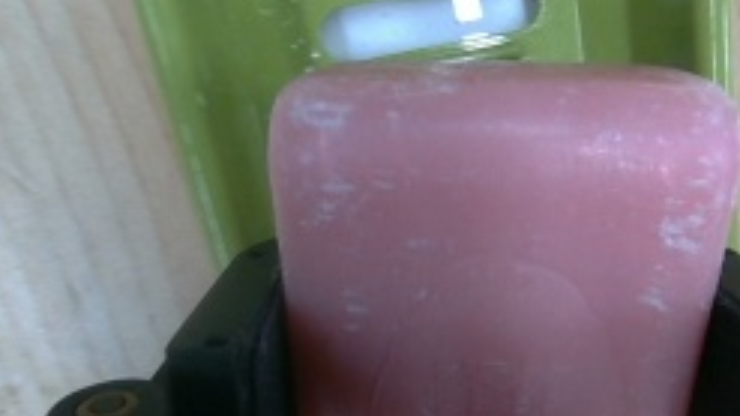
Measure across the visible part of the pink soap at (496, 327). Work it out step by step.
True span: about 4.7 cm
Endpoints: (292, 327), (702, 327)
Span in the image = 702 - 292 = 410 px
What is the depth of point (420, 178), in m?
0.065
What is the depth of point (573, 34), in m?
0.125
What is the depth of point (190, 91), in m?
0.099
